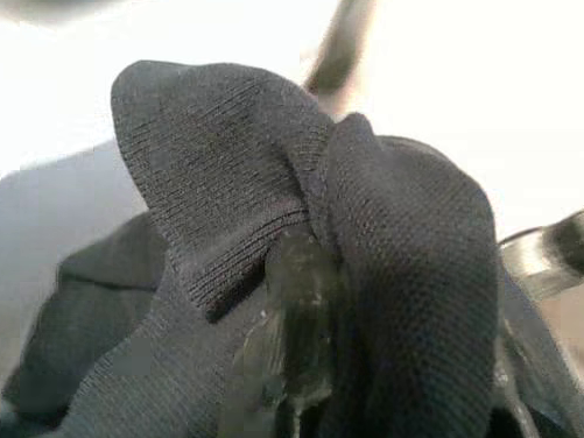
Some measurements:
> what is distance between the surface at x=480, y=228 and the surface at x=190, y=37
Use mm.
264 millimeters
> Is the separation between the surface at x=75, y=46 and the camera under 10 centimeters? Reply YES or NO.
NO
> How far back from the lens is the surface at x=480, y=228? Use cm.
6.3 centimeters
